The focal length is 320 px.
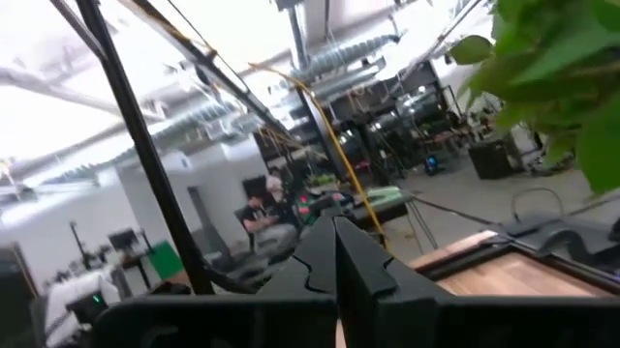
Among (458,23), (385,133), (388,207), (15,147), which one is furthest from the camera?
(385,133)

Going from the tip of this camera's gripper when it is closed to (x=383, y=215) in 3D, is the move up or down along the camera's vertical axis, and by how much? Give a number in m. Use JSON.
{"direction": "down", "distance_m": 0.122}

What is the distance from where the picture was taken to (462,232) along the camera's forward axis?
3.282m

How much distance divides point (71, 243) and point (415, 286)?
5251 mm

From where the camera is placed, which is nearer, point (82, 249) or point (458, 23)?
point (82, 249)

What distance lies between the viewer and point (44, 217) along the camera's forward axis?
408.5 cm

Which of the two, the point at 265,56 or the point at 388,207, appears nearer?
the point at 388,207

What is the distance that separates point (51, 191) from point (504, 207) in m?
5.650

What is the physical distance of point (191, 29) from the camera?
306.3cm

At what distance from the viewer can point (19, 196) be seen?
400.1 cm

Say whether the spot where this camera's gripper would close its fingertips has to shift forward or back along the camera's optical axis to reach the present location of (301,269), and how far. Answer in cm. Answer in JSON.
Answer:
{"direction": "back", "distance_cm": 4.0}

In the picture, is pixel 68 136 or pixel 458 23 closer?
pixel 68 136

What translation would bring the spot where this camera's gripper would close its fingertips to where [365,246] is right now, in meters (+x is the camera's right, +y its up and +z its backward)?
(0.004, 0.000, 0.028)

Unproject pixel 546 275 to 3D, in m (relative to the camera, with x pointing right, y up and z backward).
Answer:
(0.461, -0.193, -0.601)

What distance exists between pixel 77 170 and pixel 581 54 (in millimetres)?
5363

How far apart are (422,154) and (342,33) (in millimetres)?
2543

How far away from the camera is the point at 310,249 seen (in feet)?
0.261

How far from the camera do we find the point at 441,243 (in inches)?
127.15

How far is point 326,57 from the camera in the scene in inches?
189.86

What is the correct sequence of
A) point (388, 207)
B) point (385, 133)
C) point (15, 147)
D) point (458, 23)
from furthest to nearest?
point (385, 133) > point (458, 23) > point (15, 147) > point (388, 207)

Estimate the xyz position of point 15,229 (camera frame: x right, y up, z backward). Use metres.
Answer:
(-3.654, -0.663, -3.888)

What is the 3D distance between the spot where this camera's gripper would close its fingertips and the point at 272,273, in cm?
115.3

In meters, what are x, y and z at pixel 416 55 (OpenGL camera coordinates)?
(1.856, 2.082, -5.380)

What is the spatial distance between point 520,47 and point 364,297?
0.157 metres

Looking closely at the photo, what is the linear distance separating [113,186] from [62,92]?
1.607 meters

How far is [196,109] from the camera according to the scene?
4876 mm

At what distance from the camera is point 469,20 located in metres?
4.762
